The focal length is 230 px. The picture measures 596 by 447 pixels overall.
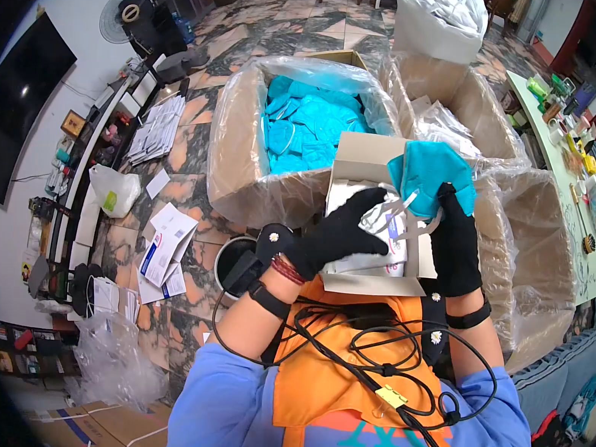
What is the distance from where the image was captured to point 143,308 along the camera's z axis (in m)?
1.070

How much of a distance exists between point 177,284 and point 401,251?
1100 mm

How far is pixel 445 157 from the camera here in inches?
10.04

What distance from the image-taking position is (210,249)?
1141mm

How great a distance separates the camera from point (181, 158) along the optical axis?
1.320 m

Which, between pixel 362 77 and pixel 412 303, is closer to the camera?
pixel 412 303

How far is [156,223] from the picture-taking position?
1087 millimetres

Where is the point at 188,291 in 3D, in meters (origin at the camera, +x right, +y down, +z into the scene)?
(-0.567, 0.350, 1.070)

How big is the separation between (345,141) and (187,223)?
0.963 meters

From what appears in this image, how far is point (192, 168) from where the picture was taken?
130.2cm

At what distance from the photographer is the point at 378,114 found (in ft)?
2.107

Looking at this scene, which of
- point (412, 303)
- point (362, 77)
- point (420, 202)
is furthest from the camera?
point (362, 77)

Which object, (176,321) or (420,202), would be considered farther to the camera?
(176,321)

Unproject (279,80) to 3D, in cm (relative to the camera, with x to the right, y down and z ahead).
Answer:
(-8.3, -56.7, 80.0)

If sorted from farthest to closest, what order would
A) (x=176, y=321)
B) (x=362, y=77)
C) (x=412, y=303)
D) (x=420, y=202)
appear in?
1. (x=176, y=321)
2. (x=362, y=77)
3. (x=412, y=303)
4. (x=420, y=202)

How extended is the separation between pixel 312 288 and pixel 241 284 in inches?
9.10

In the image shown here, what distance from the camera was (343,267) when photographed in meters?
0.487

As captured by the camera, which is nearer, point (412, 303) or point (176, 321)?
point (412, 303)

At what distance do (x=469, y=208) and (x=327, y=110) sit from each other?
0.622 meters

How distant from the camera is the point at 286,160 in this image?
28.67 inches

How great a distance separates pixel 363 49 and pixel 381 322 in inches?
72.32

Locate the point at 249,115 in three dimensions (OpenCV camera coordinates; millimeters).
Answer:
(-158, -337, 668)

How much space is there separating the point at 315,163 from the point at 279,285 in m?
0.486
